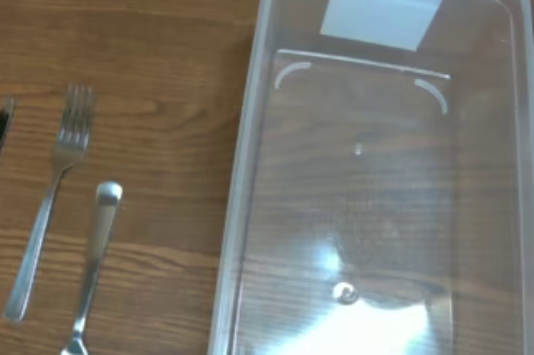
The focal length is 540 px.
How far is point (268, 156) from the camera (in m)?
0.426
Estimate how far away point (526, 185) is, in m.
0.342
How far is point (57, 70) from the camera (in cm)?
43.5
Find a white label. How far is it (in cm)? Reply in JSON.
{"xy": [381, 10], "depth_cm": 40.7}
